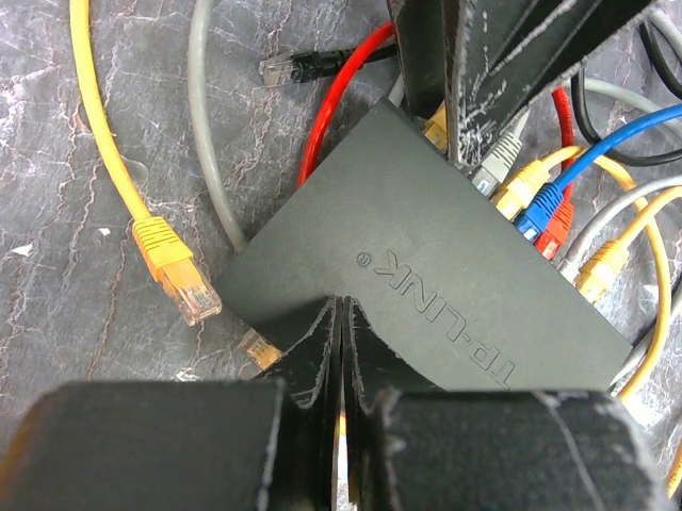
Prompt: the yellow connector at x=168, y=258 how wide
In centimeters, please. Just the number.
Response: 1.5

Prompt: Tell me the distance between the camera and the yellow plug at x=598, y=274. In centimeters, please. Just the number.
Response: 19.6

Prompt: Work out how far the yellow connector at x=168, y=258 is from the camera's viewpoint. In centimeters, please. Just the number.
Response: 14.0

